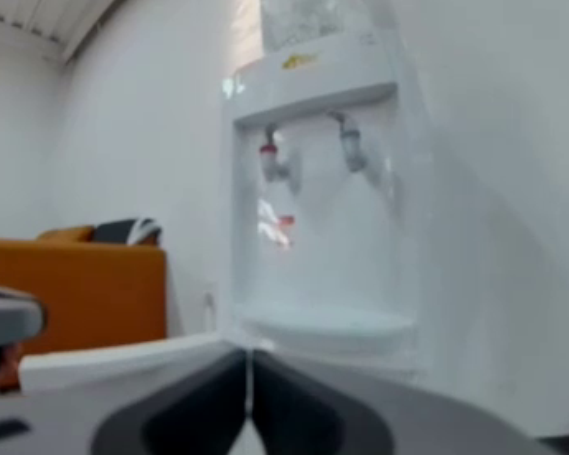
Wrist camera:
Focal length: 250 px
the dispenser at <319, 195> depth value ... 34.2 cm
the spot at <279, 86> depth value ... 33.6 cm
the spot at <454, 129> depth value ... 48.2 cm
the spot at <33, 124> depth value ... 172.3 cm
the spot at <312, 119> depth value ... 35.0 cm
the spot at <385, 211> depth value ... 30.7 cm
